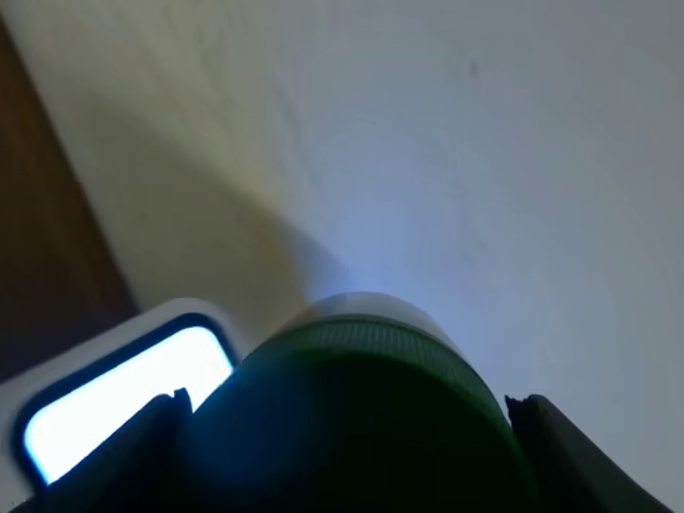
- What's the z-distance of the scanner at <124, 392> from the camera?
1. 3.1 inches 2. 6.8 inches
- 2. 6.8 inches
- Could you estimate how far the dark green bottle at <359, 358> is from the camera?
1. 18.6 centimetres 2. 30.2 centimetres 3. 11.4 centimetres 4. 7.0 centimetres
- 4. 7.0 centimetres
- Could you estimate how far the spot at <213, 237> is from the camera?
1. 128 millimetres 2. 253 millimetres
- 2. 253 millimetres
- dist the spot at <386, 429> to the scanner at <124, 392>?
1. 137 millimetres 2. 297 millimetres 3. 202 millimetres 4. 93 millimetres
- 1. 137 millimetres
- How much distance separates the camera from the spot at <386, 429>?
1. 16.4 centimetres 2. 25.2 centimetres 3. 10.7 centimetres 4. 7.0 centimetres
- 4. 7.0 centimetres
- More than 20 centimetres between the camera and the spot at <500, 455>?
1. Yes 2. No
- 2. No
